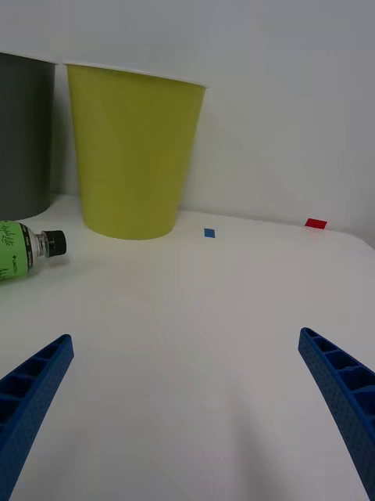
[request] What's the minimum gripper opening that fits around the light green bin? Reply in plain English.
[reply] About 16.9 centimetres across.
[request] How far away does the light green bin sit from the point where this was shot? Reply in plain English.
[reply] The depth is 40.9 centimetres.
